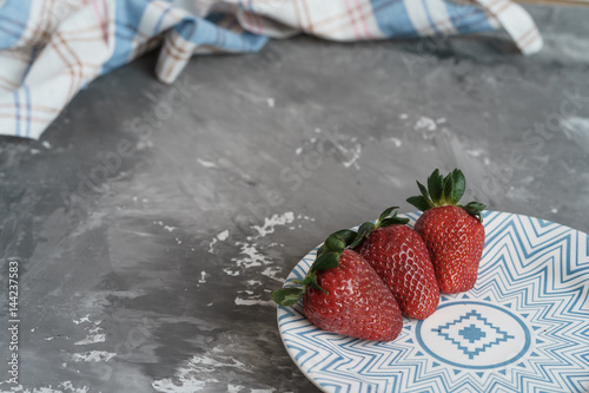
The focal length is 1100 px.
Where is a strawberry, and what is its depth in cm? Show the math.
Pixel: (345, 295)
Opposite edges: (309, 273), (401, 328)
Apparent span = √((401 - 309)² + (328 - 273)²) = 107 px
True span ≈ 4.8 cm
Depth = focal length × true span / apparent span = 1100 × 4.8 / 107 = 49.3 cm
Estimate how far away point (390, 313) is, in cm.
50.3
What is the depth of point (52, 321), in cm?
56.8
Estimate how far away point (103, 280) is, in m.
0.597
